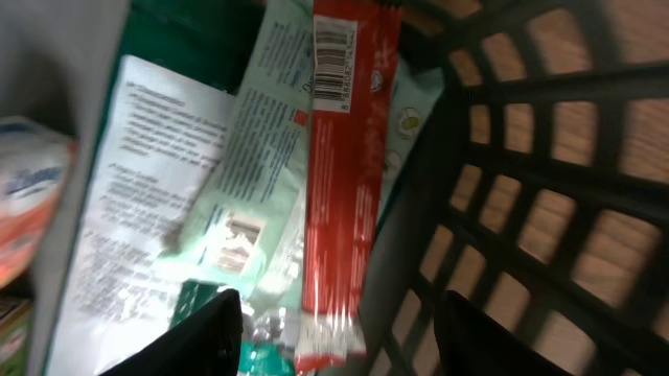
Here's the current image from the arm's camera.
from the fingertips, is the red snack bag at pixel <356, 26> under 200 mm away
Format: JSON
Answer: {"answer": true}
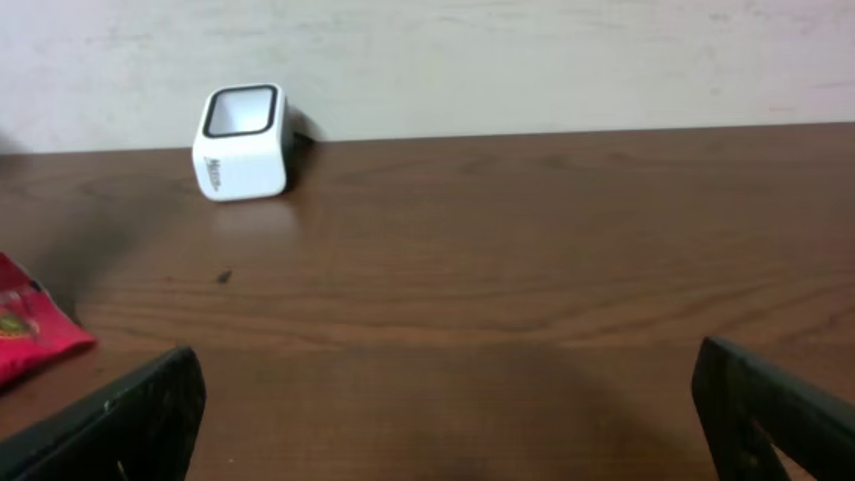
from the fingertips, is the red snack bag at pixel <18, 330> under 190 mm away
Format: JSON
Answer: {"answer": false}
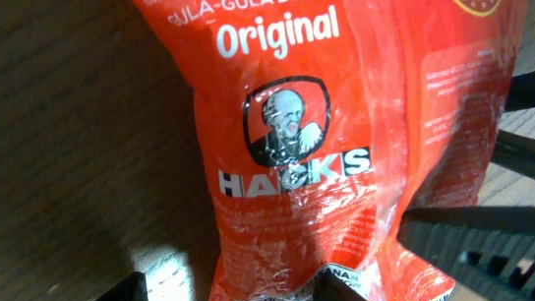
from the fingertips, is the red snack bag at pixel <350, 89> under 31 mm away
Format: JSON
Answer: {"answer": false}
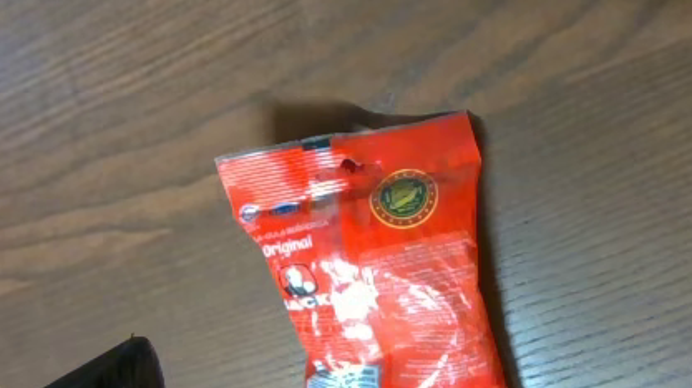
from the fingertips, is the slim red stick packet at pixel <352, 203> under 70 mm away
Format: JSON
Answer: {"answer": false}
